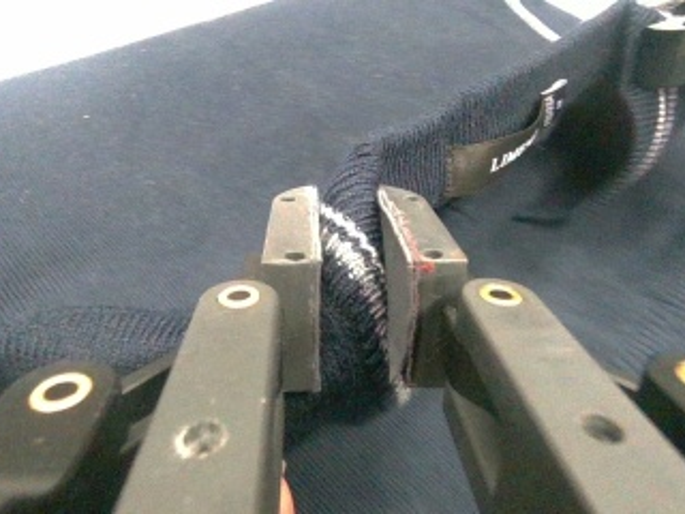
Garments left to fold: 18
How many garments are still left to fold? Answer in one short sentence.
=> There are 18 garments left to fold.
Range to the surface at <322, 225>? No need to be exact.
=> 116 mm.
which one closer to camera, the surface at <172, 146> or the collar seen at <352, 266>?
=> The collar seen at <352, 266>.
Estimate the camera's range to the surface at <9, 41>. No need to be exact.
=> 242 mm.
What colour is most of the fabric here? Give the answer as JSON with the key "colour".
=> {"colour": "navy blue"}
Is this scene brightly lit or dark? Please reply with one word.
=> Bright
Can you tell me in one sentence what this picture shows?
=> A two-jawed gripper is holding the ribbed edge of a knitted garment that has a label sewn inside it.
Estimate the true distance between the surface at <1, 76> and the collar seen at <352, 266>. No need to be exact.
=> 229 mm.
